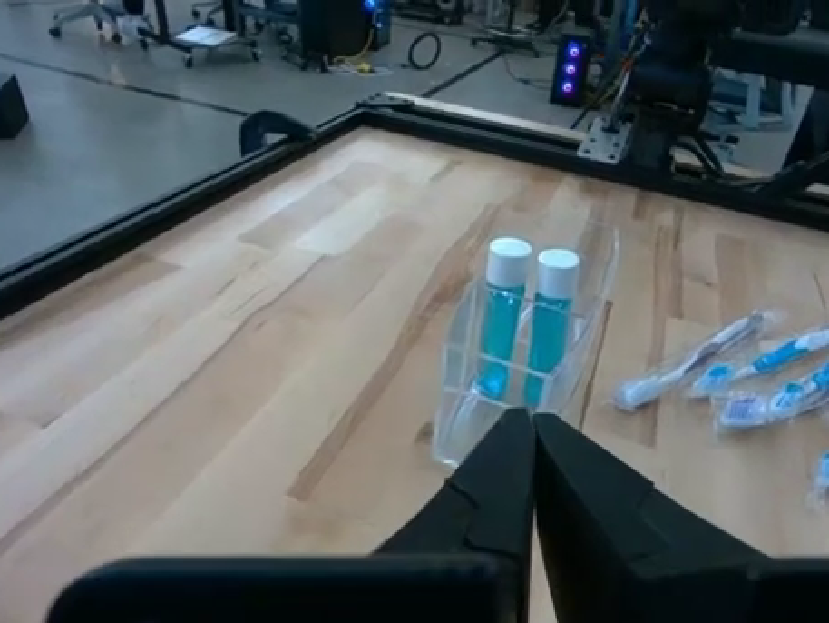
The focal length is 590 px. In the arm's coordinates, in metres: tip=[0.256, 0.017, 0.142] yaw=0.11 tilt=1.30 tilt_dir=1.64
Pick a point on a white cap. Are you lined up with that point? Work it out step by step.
White cap: pixel (507, 262)
Spot straight below the gripper: below the image
Offset right in the image ~ 0.013 m
Offset up in the image ~ 0.194 m
Image right, in the arm's axes = (cos(yaw), sin(yaw)) = (cos(0.11), sin(0.11)) = (0.994, 0.110)
Image up, in the arm's axes = (-sin(yaw), cos(yaw)) = (-0.110, 0.994)
Move = offset right * image right + offset up * image up = 0.013 * (0.994, 0.110) + 0.194 * (-0.110, 0.994) = (-0.008, 0.194) m
Goal = tip + move = (0.256, 0.017) + (-0.008, 0.194) = (0.248, 0.211) m
Length of the move = sqrt((-0.008)**2 + 0.194**2) = 0.194 m
Lined up (within 0.02 m)? 0.194 >= 0.02, so no
